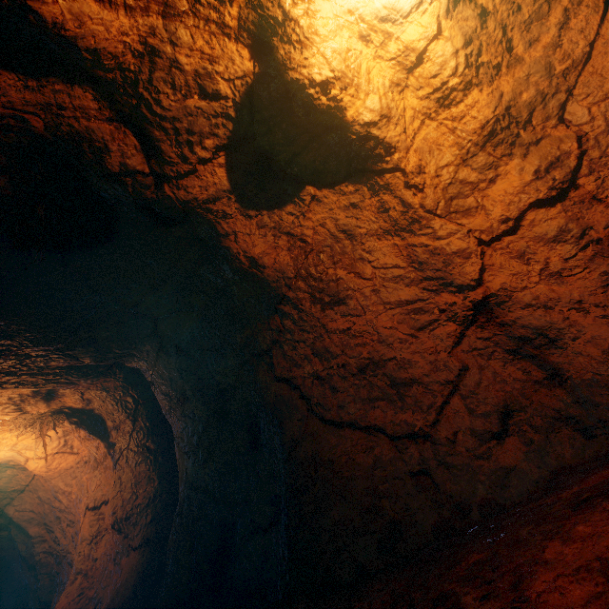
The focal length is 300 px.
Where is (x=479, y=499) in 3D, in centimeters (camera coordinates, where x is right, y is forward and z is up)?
(160, 280, -179)

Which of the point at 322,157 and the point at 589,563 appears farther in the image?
the point at 322,157

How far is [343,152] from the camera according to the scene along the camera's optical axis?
386 cm

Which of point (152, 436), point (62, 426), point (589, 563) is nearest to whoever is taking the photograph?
point (589, 563)

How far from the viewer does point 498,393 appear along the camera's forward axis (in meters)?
3.34

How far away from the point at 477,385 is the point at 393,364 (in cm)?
99

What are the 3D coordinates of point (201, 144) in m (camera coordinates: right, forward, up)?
(-1.27, 3.75, 1.97)

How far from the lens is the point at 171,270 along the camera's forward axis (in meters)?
5.51

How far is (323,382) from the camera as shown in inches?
173

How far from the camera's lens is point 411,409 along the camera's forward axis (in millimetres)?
3701

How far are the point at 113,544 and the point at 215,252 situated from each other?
6904 millimetres

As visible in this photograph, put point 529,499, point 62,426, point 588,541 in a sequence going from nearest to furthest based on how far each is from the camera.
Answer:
point 588,541
point 529,499
point 62,426

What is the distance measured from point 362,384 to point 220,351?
304 cm

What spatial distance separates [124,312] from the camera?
5965 millimetres

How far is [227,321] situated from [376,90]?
425cm

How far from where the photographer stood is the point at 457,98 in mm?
3334

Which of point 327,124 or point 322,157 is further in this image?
point 322,157

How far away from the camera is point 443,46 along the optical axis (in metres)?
3.12

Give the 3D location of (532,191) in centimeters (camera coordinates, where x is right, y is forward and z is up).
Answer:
(249, 332, 123)

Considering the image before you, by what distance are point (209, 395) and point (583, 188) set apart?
634 centimetres

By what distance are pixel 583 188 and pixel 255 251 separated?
399 cm

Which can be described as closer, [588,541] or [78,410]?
[588,541]

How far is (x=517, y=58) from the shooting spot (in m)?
3.40
